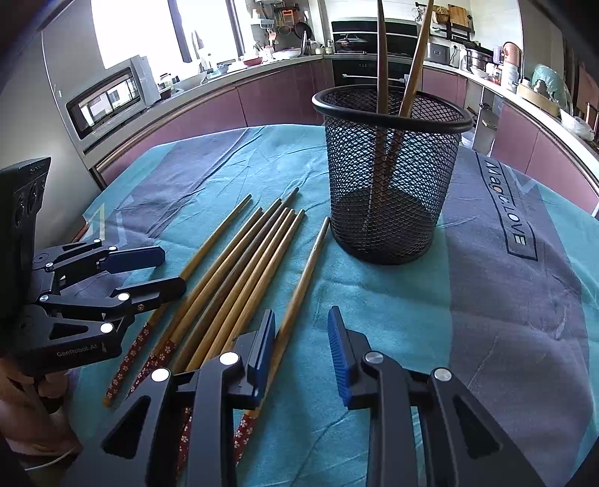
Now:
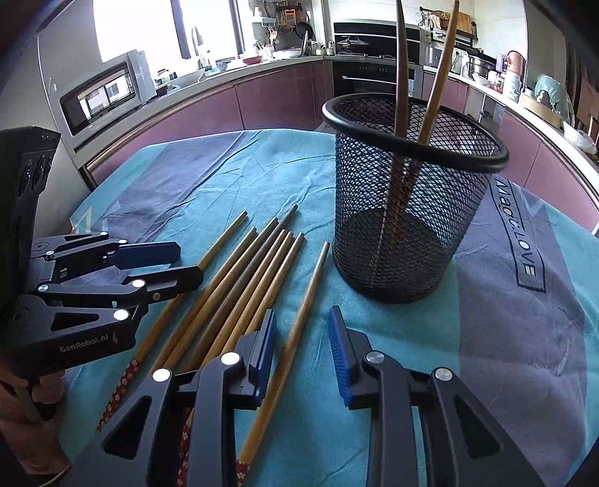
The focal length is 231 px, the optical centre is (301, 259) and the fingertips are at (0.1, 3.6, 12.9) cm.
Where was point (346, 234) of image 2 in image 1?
[340, 206]
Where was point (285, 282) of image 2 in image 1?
[287, 251]
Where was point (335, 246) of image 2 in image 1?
[332, 218]
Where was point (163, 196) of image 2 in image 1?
[176, 187]
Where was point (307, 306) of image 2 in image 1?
[308, 272]
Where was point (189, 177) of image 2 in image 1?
[199, 171]
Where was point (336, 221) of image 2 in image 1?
[330, 197]
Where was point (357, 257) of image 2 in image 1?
[349, 225]
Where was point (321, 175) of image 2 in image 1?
[319, 162]
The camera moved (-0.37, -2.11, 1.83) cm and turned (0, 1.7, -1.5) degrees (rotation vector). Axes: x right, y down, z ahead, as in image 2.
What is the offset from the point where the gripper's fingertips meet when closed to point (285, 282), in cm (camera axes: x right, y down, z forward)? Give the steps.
In image 1: (287, 251)
Lens distortion: small
With the camera's turn undone = (287, 251) rotated by (0, -1.7, 1.5) degrees = (280, 251)
Shift in y = 251 - 282 = -31 px
Pixels from centre = 251 - 259 = -8 px
Depth = (focal length * move down - pixels from centre * move ahead) / shift = (231 * (-2.11) - (-8) * 1.83) / (-31) = (-487.41 - (-14.64)) / (-31) = -472.77 / (-31) = 15.3 cm
Right of the camera = (x - centre x) * depth / focal length = (285 - 301) * 15.3 / 231 = -1.1 cm
Down from the camera = (y - centre y) * depth / focal length = (282 - 259) * 15.3 / 231 = 1.5 cm
From the fingertips = (right, down, depth) - fingertips = (-1.1, 1.5, 15.3) - (0.1, 3.6, 12.9) = (-1.2, -2.1, 2.4) cm
Would the fingertips close on that exact spot? no
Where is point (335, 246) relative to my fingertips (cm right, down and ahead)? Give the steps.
In image 1: (332, 218)
Lens distortion: small
With the camera's turn undone = (332, 218) rotated by (0, -1.7, 1.5) degrees = (326, 219)
Shift in y = 219 - 246 = -27 px
Pixels from centre = 219 - 259 = -40 px
Depth = (focal length * move down - pixels from centre * move ahead) / shift = (231 * (-2.11) - (-40) * 1.83) / (-27) = (-487.41 - (-73.2)) / (-27) = -414.21 / (-27) = 15.3 cm
Right of the camera = (x - centre x) * depth / focal length = (335 - 301) * 15.3 / 231 = 2.3 cm
Down from the camera = (y - centre y) * depth / focal length = (246 - 259) * 15.3 / 231 = -0.9 cm
From the fingertips = (right, down, depth) - fingertips = (2.3, -0.9, 15.3) - (0.1, 3.6, 12.9) = (2.2, -4.5, 2.4) cm
Would the fingertips close on that exact spot? no
